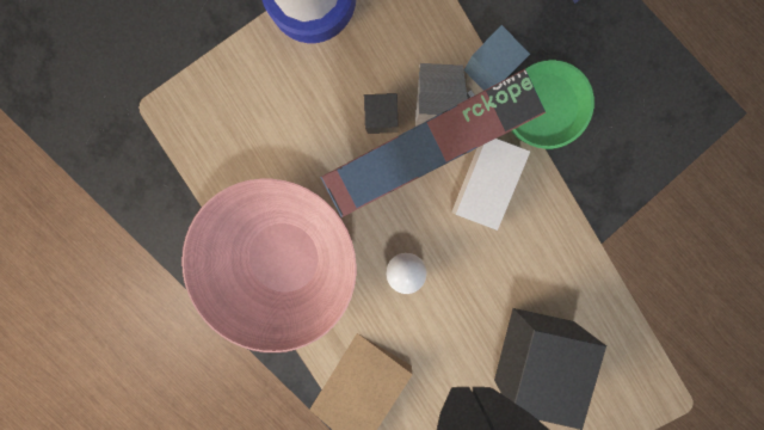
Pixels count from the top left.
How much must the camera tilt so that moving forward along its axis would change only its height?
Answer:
Approximately 5 deg.
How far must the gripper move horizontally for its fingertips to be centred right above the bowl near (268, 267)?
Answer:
Approximately 14.4 cm.
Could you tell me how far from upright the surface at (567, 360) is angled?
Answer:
Approximately 90 deg.
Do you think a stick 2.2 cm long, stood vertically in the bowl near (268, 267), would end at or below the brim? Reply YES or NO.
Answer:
YES.
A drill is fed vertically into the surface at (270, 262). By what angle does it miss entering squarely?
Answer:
Approximately 0 deg.
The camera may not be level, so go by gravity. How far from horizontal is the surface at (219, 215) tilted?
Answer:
Approximately 45 deg.
